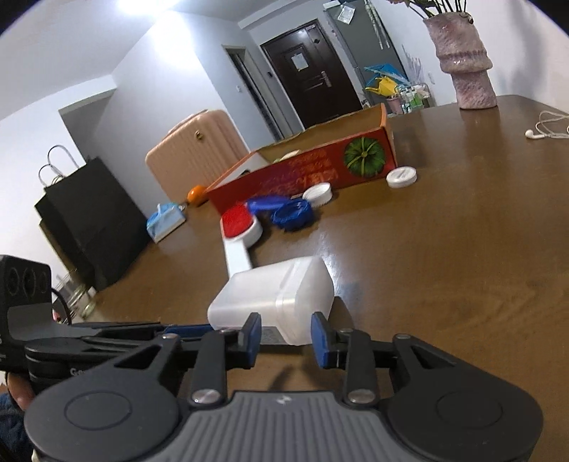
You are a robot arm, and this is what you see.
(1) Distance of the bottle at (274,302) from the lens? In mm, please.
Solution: 147 mm
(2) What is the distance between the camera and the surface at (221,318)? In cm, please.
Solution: 16.8 cm
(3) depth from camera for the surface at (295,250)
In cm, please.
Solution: 29.8 cm
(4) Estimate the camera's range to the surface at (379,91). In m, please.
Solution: 2.223 m
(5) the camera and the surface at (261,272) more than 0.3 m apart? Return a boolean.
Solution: false
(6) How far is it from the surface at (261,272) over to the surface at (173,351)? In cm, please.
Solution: 10.7 cm
